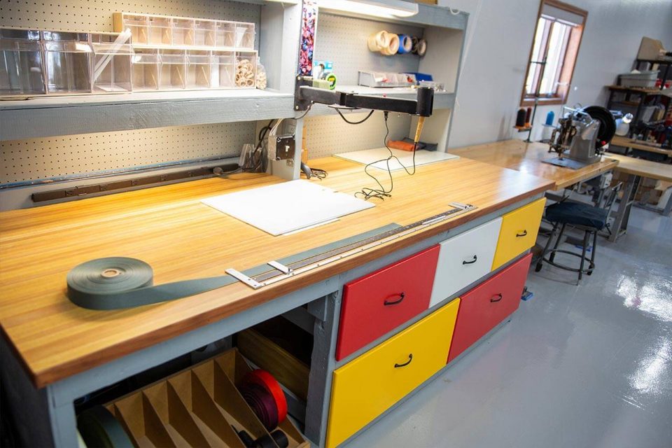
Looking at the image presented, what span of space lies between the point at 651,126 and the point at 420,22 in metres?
4.66

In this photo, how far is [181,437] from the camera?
62.7 inches

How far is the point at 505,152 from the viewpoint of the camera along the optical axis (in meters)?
3.72

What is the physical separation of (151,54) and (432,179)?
4.38 ft

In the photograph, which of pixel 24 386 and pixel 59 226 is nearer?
pixel 24 386

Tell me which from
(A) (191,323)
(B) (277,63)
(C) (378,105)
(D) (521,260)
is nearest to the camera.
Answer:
(A) (191,323)

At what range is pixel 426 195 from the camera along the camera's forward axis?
2.08 m

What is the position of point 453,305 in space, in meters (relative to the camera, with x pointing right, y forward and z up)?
(0.50, 2.10, -0.35)

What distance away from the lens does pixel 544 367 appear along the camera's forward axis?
8.04 feet

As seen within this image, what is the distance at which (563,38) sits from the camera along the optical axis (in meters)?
5.02

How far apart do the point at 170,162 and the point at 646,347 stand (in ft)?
8.69

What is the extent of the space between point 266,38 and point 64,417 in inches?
61.2

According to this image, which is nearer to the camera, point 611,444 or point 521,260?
point 611,444

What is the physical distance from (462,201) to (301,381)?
0.96m

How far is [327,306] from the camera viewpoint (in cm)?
153

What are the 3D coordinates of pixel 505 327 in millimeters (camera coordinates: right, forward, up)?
(951, 2779, -581)

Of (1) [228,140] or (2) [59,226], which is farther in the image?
(1) [228,140]

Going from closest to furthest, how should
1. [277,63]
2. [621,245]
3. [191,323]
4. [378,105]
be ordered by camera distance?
[191,323] < [378,105] < [277,63] < [621,245]

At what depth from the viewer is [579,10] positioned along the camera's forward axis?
15.2 ft

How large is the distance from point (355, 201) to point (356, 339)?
20.7 inches

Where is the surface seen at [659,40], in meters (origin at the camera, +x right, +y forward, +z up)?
(4.35, 6.66, 2.47)

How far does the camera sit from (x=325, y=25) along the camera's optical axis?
2.36 metres

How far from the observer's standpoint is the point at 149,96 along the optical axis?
5.09 ft
